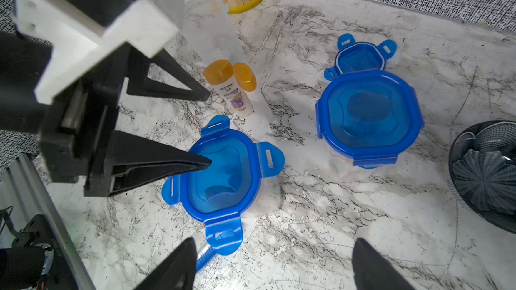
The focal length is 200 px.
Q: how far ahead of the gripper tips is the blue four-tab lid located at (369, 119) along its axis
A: That'd be 0.106 m.
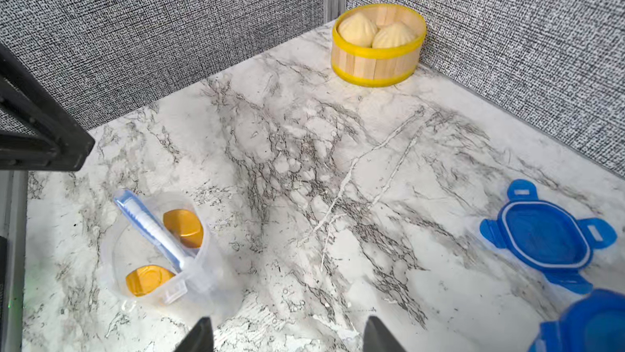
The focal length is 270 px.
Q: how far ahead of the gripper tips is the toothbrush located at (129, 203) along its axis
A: That'd be 0.108 m.
